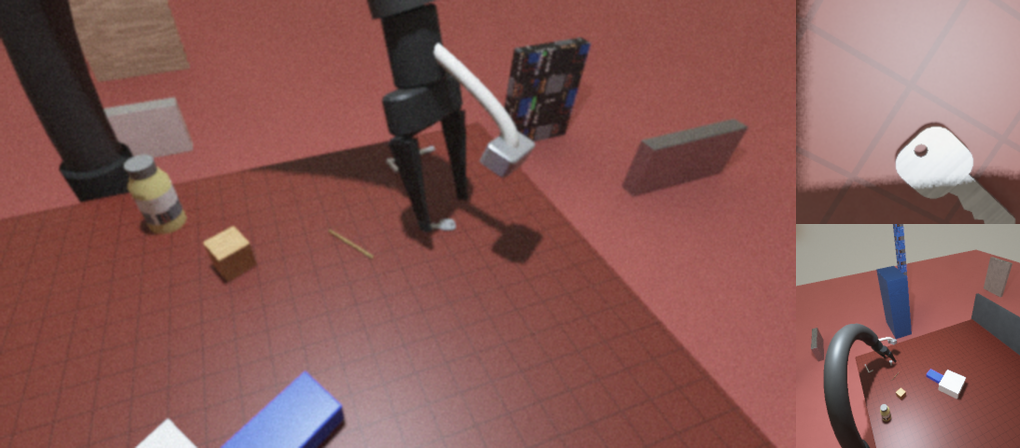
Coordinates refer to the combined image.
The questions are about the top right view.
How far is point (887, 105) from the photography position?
11.4 cm

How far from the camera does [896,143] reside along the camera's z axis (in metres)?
0.118

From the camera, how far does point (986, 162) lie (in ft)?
0.396

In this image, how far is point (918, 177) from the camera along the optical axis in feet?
0.387
